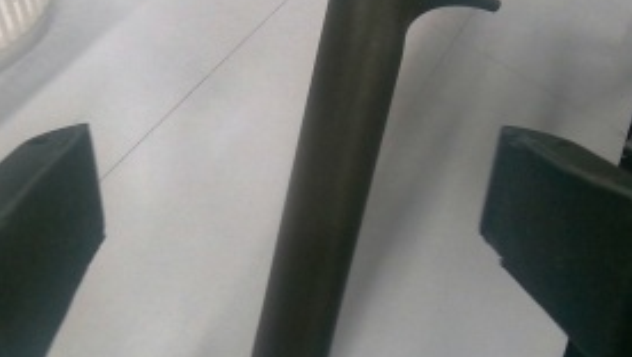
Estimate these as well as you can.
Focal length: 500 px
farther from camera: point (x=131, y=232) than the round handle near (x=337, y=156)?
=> Yes
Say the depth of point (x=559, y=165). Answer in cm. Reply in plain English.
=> Looking through the camera, point (x=559, y=165) is about 8.8 centimetres away.
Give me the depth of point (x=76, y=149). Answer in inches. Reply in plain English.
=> Point (x=76, y=149) sits 3.5 inches from the camera.
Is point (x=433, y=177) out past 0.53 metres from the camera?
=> No
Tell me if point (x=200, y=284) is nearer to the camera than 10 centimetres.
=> No
